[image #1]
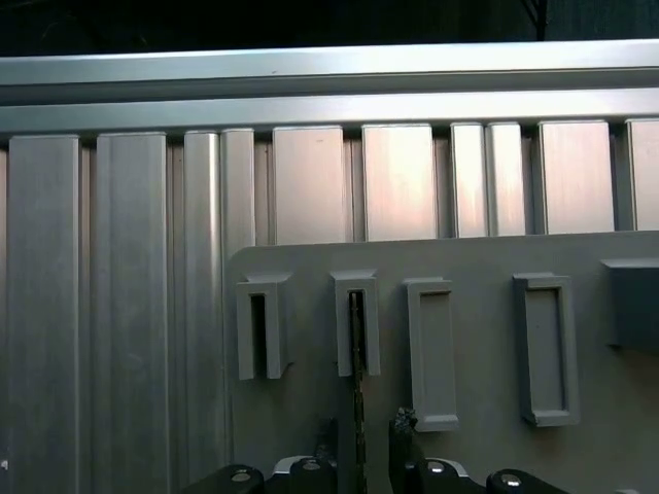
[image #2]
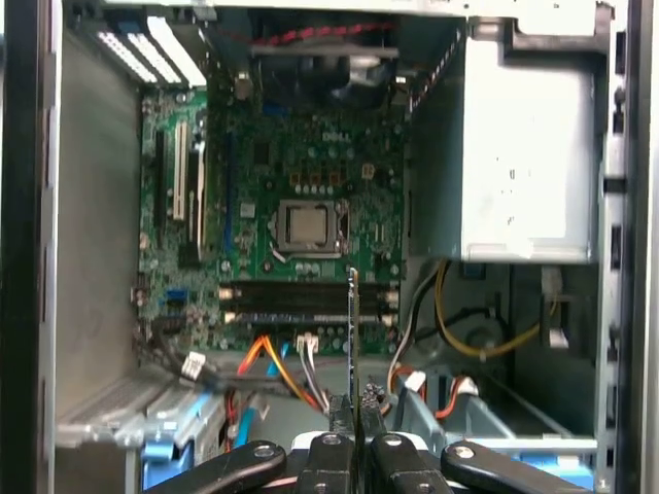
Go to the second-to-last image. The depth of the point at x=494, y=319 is 17.1 cm.
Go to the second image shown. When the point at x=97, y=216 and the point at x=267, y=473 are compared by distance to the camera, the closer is the point at x=267, y=473.
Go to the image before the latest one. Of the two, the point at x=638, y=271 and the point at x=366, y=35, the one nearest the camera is the point at x=638, y=271.
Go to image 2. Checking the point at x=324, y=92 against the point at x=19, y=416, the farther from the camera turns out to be the point at x=324, y=92.
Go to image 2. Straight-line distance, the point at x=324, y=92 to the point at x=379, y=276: 16.9 cm.
